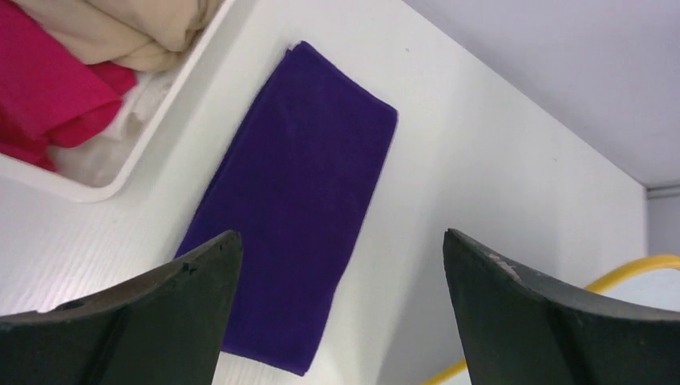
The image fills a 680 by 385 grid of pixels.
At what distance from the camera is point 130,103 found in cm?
24.8

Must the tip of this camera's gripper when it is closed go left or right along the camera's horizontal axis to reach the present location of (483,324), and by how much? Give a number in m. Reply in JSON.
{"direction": "right", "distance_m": 0.044}

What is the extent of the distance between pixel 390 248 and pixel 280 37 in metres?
0.262

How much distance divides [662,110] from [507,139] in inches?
11.15

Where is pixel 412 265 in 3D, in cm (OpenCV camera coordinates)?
(7.9, 8.4, 40.7)

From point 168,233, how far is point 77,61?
139mm

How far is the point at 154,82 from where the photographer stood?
25.2 centimetres

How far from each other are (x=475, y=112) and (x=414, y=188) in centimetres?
17.5

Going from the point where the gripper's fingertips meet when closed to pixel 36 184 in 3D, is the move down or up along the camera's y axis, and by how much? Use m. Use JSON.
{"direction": "up", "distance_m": 0.024}

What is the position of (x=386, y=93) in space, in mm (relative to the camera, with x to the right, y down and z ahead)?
(50, -125, 430)

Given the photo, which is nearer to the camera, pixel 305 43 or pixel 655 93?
pixel 305 43

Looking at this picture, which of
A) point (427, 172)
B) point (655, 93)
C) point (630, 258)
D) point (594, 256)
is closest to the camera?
point (427, 172)

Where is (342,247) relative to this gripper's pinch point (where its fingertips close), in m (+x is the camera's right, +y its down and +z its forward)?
(-0.002, 0.036, 0.203)

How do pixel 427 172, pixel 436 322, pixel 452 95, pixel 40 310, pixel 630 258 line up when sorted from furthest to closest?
1. pixel 630 258
2. pixel 452 95
3. pixel 427 172
4. pixel 436 322
5. pixel 40 310

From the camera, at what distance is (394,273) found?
1.291 feet

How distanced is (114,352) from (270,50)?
1.149 ft

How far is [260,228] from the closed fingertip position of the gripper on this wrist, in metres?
0.183

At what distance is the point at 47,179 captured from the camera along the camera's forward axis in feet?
0.632

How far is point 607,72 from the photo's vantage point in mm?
525

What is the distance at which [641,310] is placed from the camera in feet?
0.220

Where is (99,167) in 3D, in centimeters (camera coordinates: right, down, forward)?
(-19.0, -2.1, 26.5)

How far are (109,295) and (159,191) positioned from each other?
0.771ft

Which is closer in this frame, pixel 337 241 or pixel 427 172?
pixel 337 241

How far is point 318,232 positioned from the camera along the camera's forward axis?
342 millimetres

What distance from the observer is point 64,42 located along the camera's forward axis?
21.7cm

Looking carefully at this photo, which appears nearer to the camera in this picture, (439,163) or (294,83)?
(294,83)

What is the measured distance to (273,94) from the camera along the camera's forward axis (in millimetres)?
344
